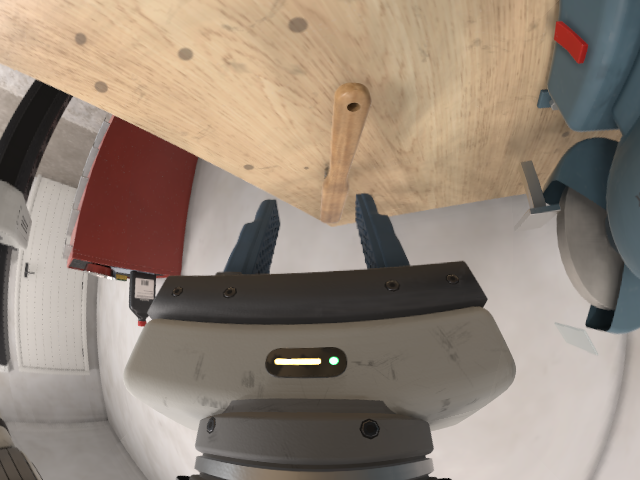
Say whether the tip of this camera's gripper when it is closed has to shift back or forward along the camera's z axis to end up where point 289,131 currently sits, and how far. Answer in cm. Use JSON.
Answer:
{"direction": "forward", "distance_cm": 5.4}

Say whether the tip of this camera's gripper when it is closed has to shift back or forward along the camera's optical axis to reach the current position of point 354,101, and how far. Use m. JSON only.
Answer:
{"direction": "back", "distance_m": 0.031}

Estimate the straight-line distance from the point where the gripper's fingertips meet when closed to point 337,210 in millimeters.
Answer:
166

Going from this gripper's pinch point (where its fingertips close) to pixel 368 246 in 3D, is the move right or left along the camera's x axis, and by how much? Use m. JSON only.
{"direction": "right", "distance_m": 0.026}

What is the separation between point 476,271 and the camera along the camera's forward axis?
0.40 metres

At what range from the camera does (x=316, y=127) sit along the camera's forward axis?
21.2 cm

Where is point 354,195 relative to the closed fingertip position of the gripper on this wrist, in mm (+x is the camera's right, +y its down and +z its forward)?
(54, -46, 201)

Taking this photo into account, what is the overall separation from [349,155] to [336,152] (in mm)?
12

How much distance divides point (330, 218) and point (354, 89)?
237 millimetres

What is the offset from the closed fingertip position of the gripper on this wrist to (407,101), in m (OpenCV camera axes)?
(0.075, -0.095, 0.011)

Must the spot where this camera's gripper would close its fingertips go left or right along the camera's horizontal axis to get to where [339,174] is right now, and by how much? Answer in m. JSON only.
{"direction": "right", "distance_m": 0.021}

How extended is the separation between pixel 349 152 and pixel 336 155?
0.01 metres

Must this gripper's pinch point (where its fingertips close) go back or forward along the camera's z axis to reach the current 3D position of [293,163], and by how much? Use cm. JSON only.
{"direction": "forward", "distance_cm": 11.1}

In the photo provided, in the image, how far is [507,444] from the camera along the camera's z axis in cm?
26.5

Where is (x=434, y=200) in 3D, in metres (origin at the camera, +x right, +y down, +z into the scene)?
(0.192, -0.066, 0.378)

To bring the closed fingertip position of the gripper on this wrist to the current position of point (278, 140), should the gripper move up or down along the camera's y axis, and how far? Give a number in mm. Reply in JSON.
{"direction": "up", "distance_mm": 79}

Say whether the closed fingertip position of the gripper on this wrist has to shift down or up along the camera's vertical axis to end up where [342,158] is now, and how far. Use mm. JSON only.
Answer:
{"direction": "up", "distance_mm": 48}

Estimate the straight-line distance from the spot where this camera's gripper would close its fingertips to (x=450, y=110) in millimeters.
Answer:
153

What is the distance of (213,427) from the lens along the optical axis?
3.6cm

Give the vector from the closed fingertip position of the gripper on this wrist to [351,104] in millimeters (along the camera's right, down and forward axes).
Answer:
(23, -68, -20)
